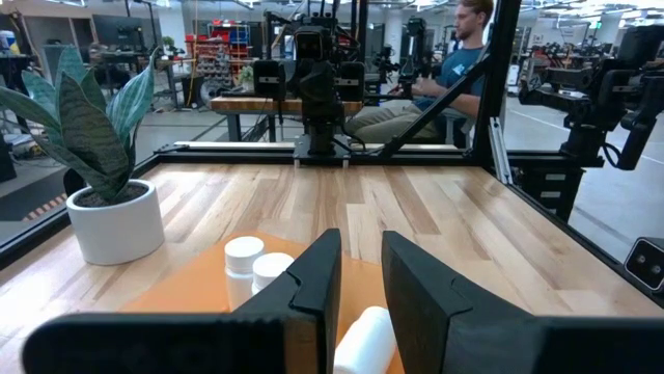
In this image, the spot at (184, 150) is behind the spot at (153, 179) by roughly fourteen centimetres.
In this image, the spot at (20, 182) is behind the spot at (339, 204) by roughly two hundred twenty-three centimetres.
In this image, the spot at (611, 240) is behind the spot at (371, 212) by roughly one hundred sixty-two centimetres.
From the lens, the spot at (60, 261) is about forty centimetres away.
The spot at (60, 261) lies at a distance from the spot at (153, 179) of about twenty-eight centimetres.
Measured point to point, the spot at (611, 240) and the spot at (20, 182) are four hundred fifty-two centimetres apart.
